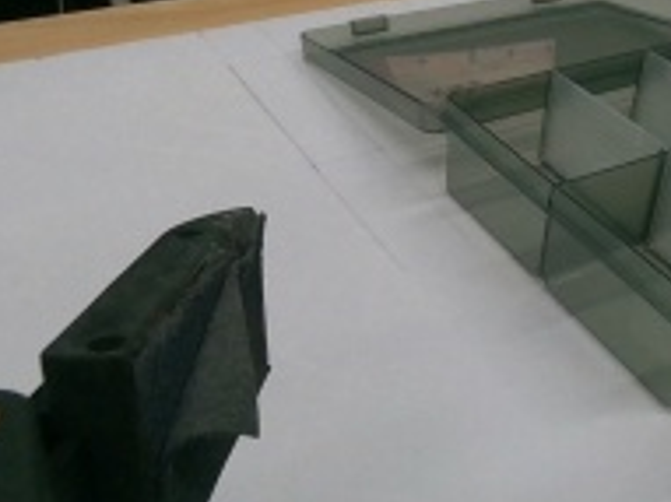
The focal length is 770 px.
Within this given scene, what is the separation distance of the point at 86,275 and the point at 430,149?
0.143 meters

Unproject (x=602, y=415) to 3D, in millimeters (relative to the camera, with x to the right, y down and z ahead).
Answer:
(75, 46, 207)

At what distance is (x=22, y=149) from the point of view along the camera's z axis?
327 millimetres

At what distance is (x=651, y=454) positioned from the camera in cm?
19.6

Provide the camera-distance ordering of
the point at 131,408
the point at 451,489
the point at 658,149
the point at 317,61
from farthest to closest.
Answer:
the point at 317,61 → the point at 658,149 → the point at 451,489 → the point at 131,408

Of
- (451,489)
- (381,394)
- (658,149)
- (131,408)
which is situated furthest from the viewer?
(658,149)

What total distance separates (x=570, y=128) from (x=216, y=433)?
0.231m

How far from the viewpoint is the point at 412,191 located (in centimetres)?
29.7

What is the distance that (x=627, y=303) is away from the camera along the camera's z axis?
21.5 cm

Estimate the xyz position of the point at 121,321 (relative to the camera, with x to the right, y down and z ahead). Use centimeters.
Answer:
(-1.9, 0.6, 7.4)

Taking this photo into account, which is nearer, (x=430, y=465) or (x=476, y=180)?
(x=430, y=465)

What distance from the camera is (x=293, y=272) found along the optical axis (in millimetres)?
260

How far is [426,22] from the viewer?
0.411 m

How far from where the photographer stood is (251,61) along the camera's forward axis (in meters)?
0.389

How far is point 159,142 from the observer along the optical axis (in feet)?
1.080

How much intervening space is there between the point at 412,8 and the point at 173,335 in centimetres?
40.4

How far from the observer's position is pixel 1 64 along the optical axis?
39.0cm

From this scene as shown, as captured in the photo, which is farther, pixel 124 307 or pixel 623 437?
pixel 623 437

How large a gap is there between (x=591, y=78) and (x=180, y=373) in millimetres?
260

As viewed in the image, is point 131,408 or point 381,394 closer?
point 131,408

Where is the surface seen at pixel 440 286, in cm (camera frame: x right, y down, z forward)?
(3.6, 1.2, 25.2)

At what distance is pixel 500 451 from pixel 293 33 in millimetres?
285

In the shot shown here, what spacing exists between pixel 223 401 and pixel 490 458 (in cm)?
12.9
